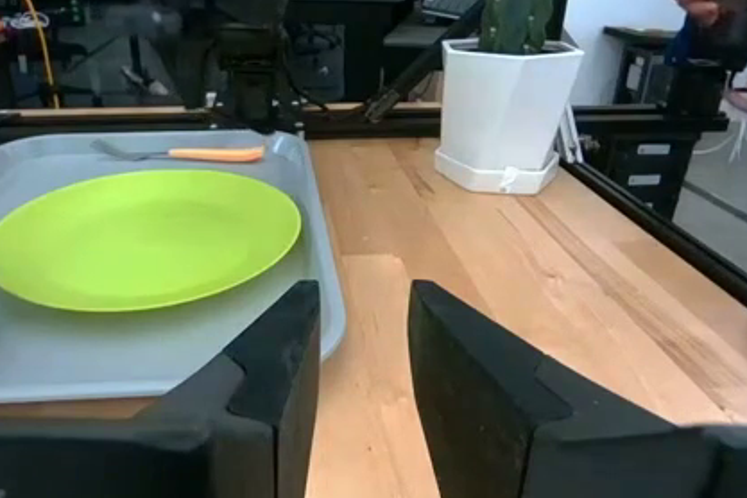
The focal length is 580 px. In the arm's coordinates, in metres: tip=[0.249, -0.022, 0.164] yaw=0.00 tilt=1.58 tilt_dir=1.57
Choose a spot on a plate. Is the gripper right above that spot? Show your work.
Plate: at (144, 239)
Where the gripper would land: below the picture
Gap right in the picture ≈ -0.146 m
Gap up in the picture ≈ 0.352 m
Picture right, in the arm's axes = (cos(yaw), sin(yaw)) = (cos(0.00), sin(0.00)) = (1.000, 0.000)
Picture up, in the arm's axes = (-sin(yaw), cos(yaw)) = (0.000, 1.000)
Move = gap right · picture right + gap up · picture up = -0.146 · (1.000, 0.000) + 0.352 · (0.000, 1.000) = (-0.146, 0.352) m
New position = tip + move = (0.249, -0.022) + (-0.146, 0.352) = (0.103, 0.330) m
Distance to move = √((-0.146)² + 0.352²) = 0.381 m
Lined up (within 0.02 m)? 0.381 ≥ 0.02, so no
